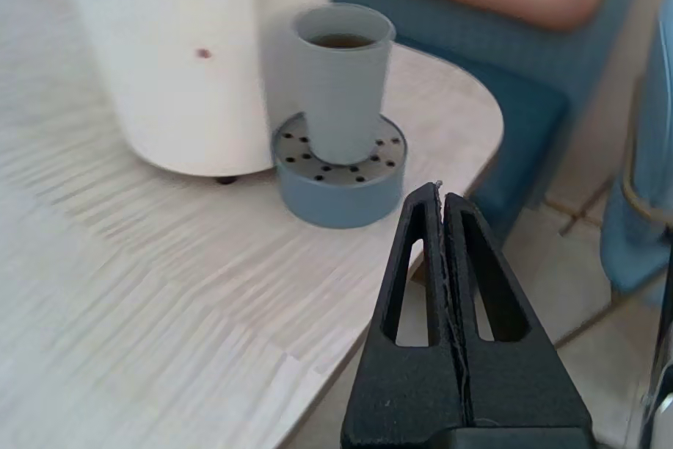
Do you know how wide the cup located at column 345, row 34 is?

6.8 centimeters.

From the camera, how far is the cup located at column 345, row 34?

39.9 centimeters.

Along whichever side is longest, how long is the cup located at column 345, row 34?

12.7 centimeters.

